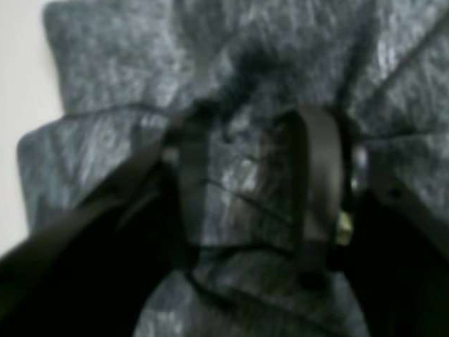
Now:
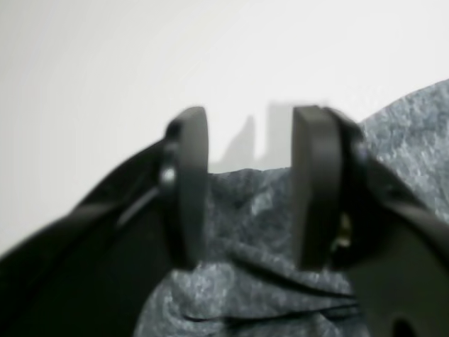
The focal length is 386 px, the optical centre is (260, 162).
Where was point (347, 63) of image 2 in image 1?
out of view
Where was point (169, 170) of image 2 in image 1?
on the gripper
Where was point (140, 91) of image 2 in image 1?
out of view
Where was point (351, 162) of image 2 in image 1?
on the gripper
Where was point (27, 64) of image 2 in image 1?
out of view
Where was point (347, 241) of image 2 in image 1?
on the gripper
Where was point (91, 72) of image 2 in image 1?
out of view
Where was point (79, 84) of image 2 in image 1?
out of view
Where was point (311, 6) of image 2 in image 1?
out of view
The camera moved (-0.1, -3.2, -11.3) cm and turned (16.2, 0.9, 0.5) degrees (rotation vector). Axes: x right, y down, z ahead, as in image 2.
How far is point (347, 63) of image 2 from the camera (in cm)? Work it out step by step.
Match in image 1: out of view, so can't triangulate
Estimated depth ≈ 23.2 cm
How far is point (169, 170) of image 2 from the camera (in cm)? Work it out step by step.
Match in image 1: it moves with the camera, so can't triangulate
Estimated depth ≈ 9.3 cm
